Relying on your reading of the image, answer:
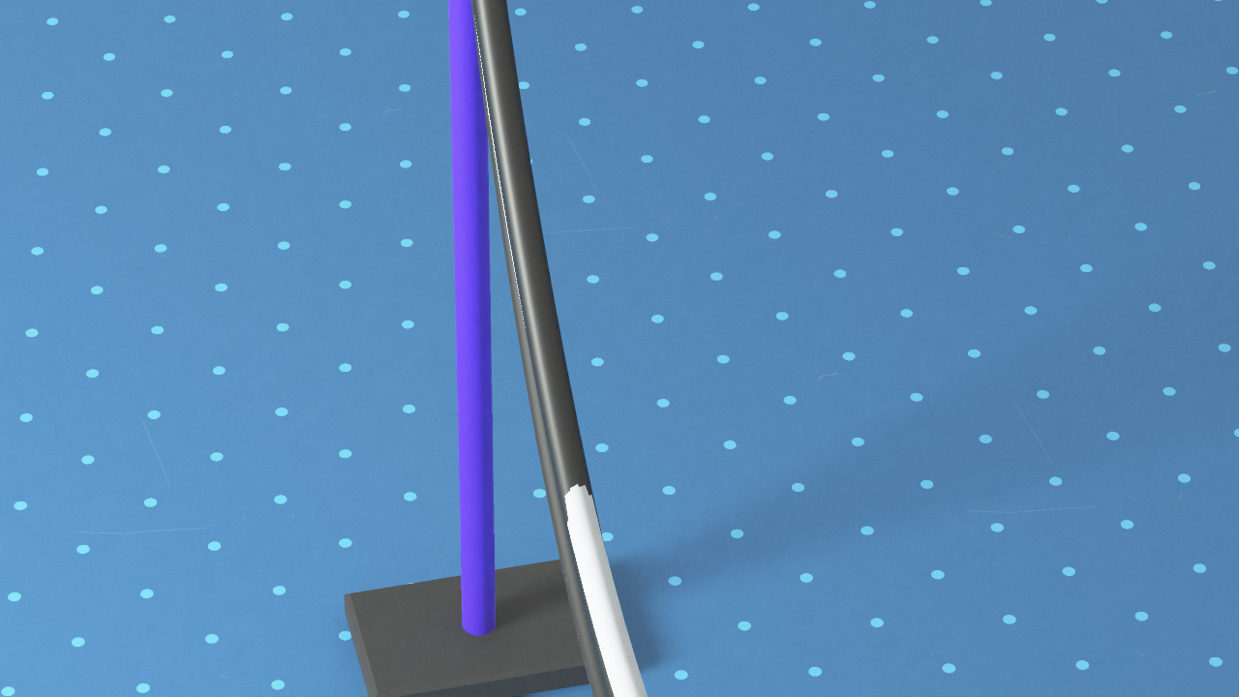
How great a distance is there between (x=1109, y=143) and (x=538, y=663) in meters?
0.429

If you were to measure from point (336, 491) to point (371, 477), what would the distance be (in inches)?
0.65

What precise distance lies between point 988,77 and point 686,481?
0.305 meters

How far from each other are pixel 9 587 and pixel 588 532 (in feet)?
1.346

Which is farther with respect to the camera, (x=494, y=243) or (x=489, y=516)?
(x=494, y=243)

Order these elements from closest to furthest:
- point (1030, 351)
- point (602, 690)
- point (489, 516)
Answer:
point (602, 690), point (489, 516), point (1030, 351)

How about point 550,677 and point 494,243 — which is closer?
point 550,677

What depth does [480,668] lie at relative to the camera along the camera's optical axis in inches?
83.45

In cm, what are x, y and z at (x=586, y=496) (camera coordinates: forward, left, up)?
(185.1, 1.2, -5.2)

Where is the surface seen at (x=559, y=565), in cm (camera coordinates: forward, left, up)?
(216.4, 2.4, -8.9)

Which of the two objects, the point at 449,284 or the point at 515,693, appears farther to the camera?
the point at 449,284

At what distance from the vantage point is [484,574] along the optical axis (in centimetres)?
211.1

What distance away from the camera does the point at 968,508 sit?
221.2cm

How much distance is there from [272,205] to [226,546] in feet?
0.717

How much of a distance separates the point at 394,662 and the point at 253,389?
19.1 centimetres

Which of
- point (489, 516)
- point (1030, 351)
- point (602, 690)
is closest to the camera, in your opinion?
point (602, 690)

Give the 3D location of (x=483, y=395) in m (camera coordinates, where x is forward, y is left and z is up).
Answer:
(2.047, 0.053, -0.018)

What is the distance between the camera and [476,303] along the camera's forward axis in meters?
2.015

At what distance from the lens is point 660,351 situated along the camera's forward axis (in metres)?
2.284

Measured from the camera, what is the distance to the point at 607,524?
86.76 inches

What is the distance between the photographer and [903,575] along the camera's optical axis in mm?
2182

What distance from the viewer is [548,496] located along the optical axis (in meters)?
1.886

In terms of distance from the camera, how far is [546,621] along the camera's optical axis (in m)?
2.139
